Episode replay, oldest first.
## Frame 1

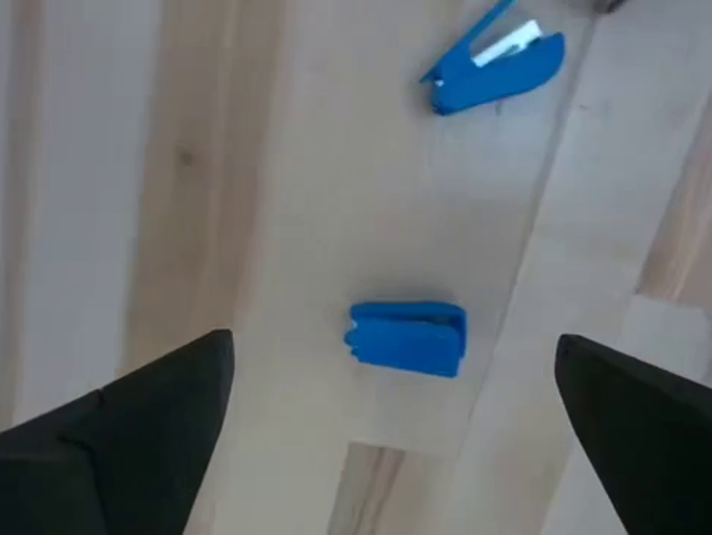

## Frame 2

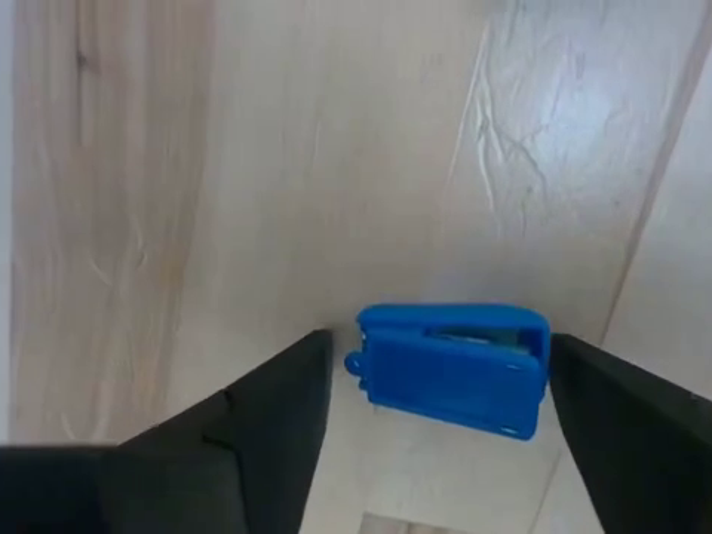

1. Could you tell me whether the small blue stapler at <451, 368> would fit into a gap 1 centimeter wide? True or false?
False.
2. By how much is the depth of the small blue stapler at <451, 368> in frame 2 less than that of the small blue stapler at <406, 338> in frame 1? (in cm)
6.4 centimeters.
